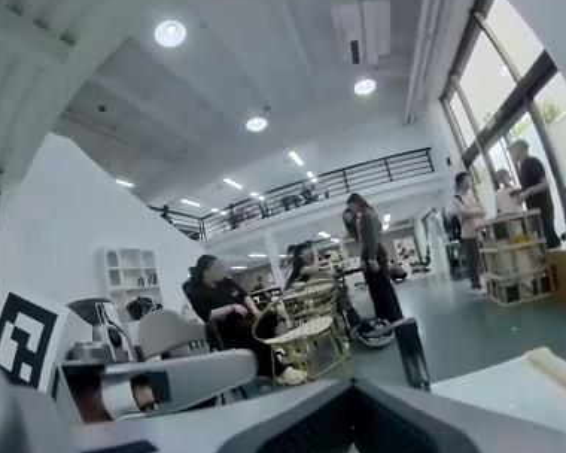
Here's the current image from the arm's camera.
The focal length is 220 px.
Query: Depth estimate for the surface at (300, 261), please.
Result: 245.0 centimeters.
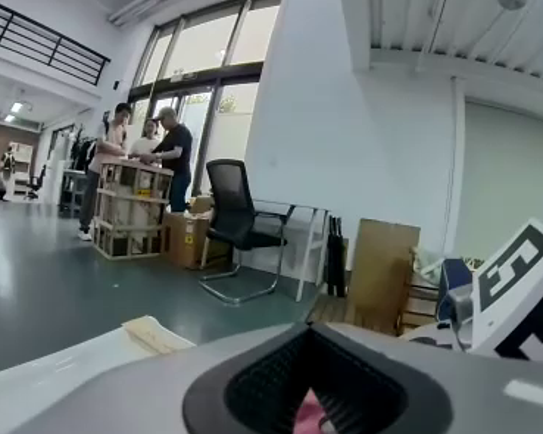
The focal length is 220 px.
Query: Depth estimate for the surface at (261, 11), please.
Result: 294.6 centimeters.
